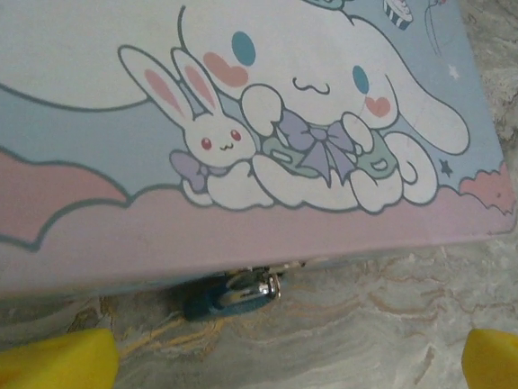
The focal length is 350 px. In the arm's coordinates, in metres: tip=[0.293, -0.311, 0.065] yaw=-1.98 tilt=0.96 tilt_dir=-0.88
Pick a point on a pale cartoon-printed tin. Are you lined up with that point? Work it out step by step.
Pale cartoon-printed tin: at (262, 135)
Where the gripper would land if it went straight down: (221, 350)
Gap right in the picture ~ -0.025 m (measured parallel to the ground, though from here the point appears right of the landing spot)
Gap up in the picture ~ 0.040 m
Picture right, in the arm's axes = (cos(yaw), sin(yaw)) = (cos(-1.98), sin(-1.98)) = (-0.398, -0.917)
Picture up, in the arm's axes = (-sin(yaw), cos(yaw)) = (0.917, -0.398)
Move = gap right * picture right + gap up * picture up = -0.025 * (-0.398, -0.917) + 0.040 * (0.917, -0.398) = (0.047, 0.007) m
Goal = tip + move = (0.293, -0.311) + (0.047, 0.007) = (0.340, -0.304) m
Distance to move = sqrt(0.047**2 + 0.007**2) = 0.048 m
Lined up (within 0.02 m)? 0.048 >= 0.02, so no
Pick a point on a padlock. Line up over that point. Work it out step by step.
Padlock: at (227, 296)
Where the gripper would land if it went straight down: (221, 350)
Gap right in the picture ~ -0.012 m
Gap up in the picture ~ 0.015 m
Picture right, in the arm's axes = (cos(yaw), sin(yaw)) = (cos(-1.98), sin(-1.98)) = (-0.398, -0.917)
Picture up, in the arm's axes = (-sin(yaw), cos(yaw)) = (0.917, -0.398)
Move = gap right * picture right + gap up * picture up = -0.012 * (-0.398, -0.917) + 0.015 * (0.917, -0.398) = (0.019, 0.005) m
Goal = tip + move = (0.293, -0.311) + (0.019, 0.005) = (0.312, -0.306) m
Distance to move = sqrt(0.019**2 + 0.005**2) = 0.01965 m
Lined up to begin with (within 0.02 m)? 0.01965 < 0.02, so yes
